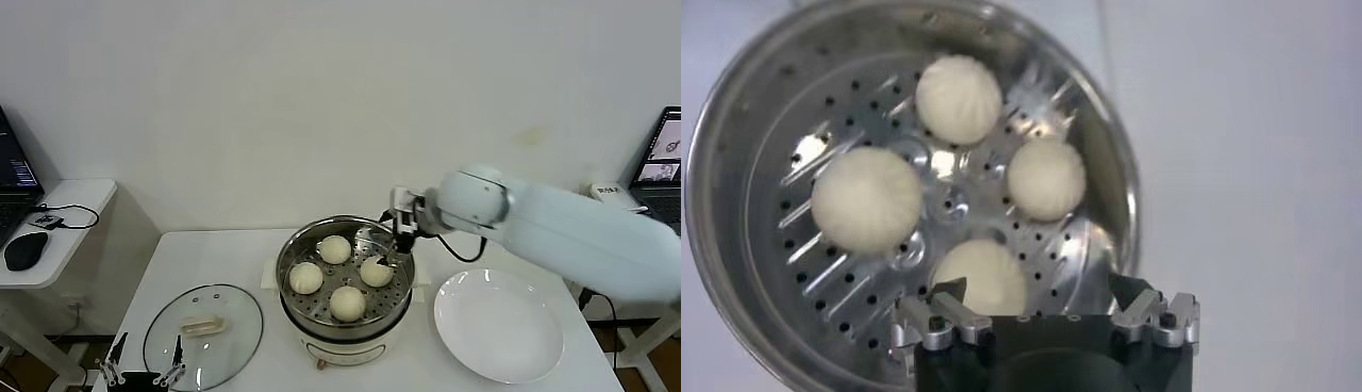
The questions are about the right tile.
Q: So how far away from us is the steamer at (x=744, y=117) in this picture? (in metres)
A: 0.218 metres
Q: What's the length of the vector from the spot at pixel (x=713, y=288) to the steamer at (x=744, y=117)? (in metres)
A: 0.110 metres
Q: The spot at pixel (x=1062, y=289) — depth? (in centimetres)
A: 32.5 centimetres
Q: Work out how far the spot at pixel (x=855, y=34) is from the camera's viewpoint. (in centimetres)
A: 26.5 centimetres
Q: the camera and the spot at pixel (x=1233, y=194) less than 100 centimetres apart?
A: Yes
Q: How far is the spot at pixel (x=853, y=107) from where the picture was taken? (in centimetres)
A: 28.7 centimetres
